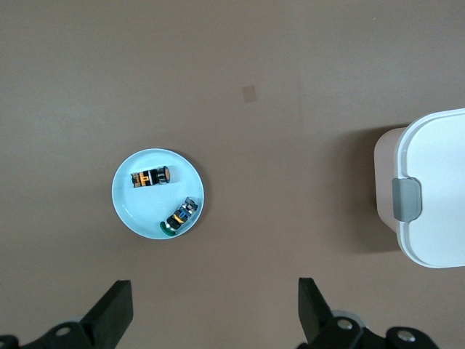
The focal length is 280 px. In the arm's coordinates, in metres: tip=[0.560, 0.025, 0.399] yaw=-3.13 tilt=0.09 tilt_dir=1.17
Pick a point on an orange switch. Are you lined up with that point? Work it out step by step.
Orange switch: at (150, 177)
Where the gripper would land: (237, 173)
Error right in the image ≈ -0.163 m
Error up in the image ≈ 0.002 m
Image right, in the arm's axes = (cos(yaw), sin(yaw)) = (cos(-3.13), sin(-3.13)) = (-1.000, -0.012)
Image up, in the arm's axes = (-sin(yaw), cos(yaw)) = (0.012, -1.000)
Move = error right × image right + error up × image up = -0.163 × (-1.000, -0.012) + 0.002 × (0.012, -1.000) = (0.163, 0.000) m
Goal = tip + move = (0.560, 0.025) + (0.163, 0.000) = (0.723, 0.025) m
Distance to move = √(0.163² + 0.000²) = 0.163 m
Lined up (within 0.02 m)? 0.163 ≥ 0.02, so no
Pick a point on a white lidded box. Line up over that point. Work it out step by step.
White lidded box: at (436, 189)
Where the gripper would land: (237, 173)
Error right in the image ≈ 0.292 m
Error up in the image ≈ -0.003 m
Image right, in the arm's axes = (cos(yaw), sin(yaw)) = (cos(-3.13), sin(-3.13)) = (-1.000, -0.012)
Image up, in the arm's axes = (-sin(yaw), cos(yaw)) = (0.012, -1.000)
Move = error right × image right + error up × image up = 0.292 × (-1.000, -0.012) + (-0.003) × (0.012, -1.000) = (-0.292, -0.001) m
Goal = tip + move = (0.560, 0.025) + (-0.292, -0.001) = (0.268, 0.024) m
Distance to move = √((-0.292)² + (-0.001)²) = 0.292 m
Lined up already (within 0.02 m)? 0.292 ≥ 0.02, so no
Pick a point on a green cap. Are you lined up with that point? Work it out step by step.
Green cap: at (179, 217)
Where the gripper would land: (237, 173)
Error right in the image ≈ -0.114 m
Error up in the image ≈ -0.079 m
Image right, in the arm's axes = (cos(yaw), sin(yaw)) = (cos(-3.13), sin(-3.13)) = (-1.000, -0.012)
Image up, in the arm's axes = (-sin(yaw), cos(yaw)) = (0.012, -1.000)
Move = error right × image right + error up × image up = -0.114 × (-1.000, -0.012) + (-0.079) × (0.012, -1.000) = (0.113, 0.080) m
Goal = tip + move = (0.560, 0.025) + (0.113, 0.080) = (0.673, 0.105) m
Distance to move = √(0.113² + 0.080²) = 0.138 m
Lined up (within 0.02 m)? 0.138 ≥ 0.02, so no
